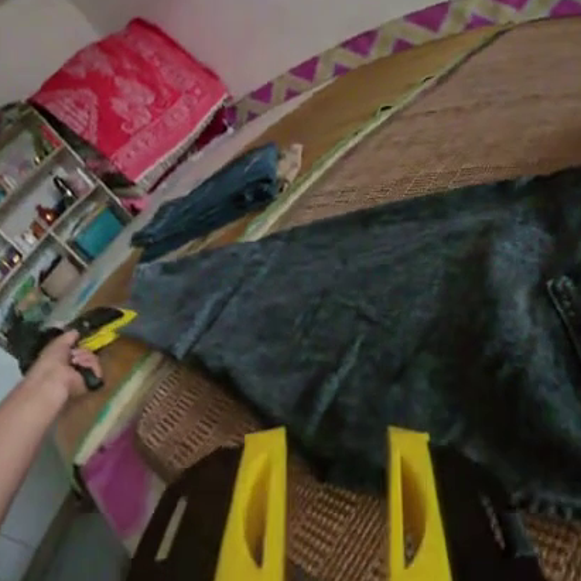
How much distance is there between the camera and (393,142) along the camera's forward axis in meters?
0.84

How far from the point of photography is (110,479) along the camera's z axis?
20.00 inches

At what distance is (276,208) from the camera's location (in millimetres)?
837

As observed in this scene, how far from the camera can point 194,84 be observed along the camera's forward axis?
9.301 feet

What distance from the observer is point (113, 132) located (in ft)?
8.66

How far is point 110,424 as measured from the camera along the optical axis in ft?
2.03

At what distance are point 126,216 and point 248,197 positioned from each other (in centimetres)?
244.1

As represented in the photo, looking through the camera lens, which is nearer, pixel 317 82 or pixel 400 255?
pixel 400 255

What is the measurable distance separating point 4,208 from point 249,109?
74.21 inches

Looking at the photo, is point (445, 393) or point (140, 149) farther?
point (140, 149)

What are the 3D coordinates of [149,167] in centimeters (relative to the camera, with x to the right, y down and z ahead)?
(-96.6, -89.2, 273.4)

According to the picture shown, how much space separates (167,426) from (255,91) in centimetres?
281.2

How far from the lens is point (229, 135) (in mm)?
2861

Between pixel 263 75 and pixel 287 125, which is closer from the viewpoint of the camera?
pixel 287 125

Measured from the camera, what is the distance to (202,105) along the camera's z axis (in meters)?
2.87

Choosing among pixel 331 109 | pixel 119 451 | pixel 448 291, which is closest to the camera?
pixel 448 291

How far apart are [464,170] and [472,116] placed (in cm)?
26.0

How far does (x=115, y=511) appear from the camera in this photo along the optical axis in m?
0.45

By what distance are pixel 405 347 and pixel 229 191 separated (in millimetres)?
676

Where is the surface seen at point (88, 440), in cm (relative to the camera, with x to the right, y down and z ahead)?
(-35.4, 23.1, 60.5)

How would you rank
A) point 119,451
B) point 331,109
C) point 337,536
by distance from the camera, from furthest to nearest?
point 331,109 > point 119,451 > point 337,536

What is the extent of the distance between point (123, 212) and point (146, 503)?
114.25 inches

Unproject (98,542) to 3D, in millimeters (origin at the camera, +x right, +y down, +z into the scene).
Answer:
(-1334, 1525, 2091)
